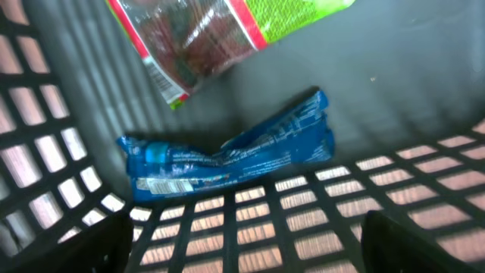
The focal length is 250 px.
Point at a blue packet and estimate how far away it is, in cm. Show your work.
Position in the image: (172, 171)
Edges: (127, 172), (327, 126)
Span in the image = sqrt((327 - 127)^2 + (172 - 126)^2) = 205 px
Actual span: about 17.0 cm
Depth = focal length * actual span / span in the image = 250 * 17.0 / 205 = 20.7 cm
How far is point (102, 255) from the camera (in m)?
0.076
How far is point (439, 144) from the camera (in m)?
0.206
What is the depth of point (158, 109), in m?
0.215
